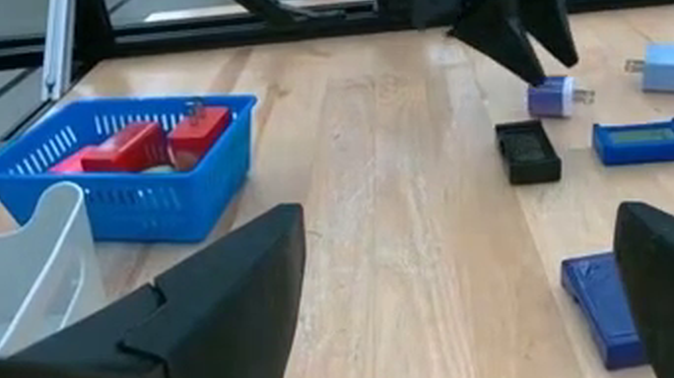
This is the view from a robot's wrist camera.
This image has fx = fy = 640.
**Question:** Fingertips: closer than 9 centimetres to the blue block located at (x=588, y=272)? Write 1 for yes and 0 for no.
**Answer:** 0

